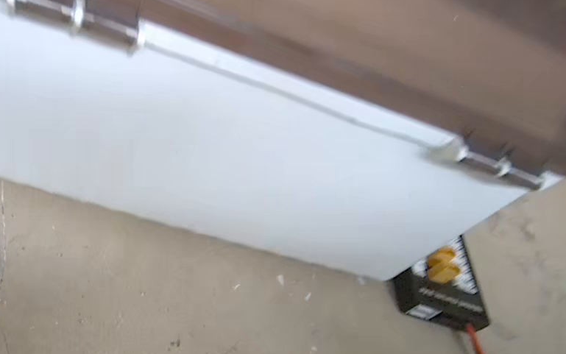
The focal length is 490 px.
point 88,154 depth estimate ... 0.26 m
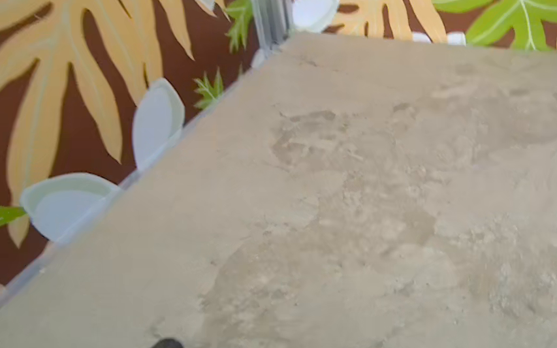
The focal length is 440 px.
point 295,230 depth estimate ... 0.30 m
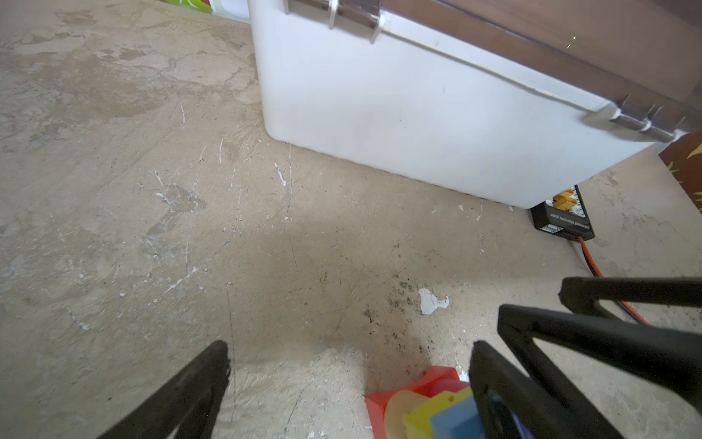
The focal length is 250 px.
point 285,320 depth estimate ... 0.18 m
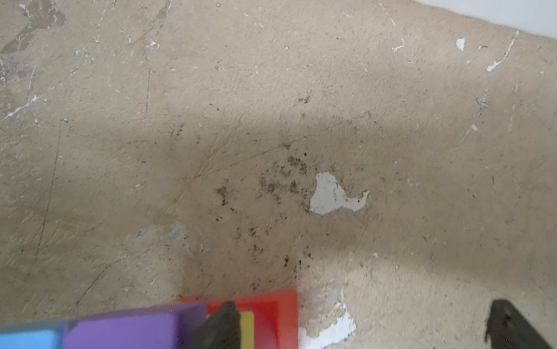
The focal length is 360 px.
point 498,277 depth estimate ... 0.17 m
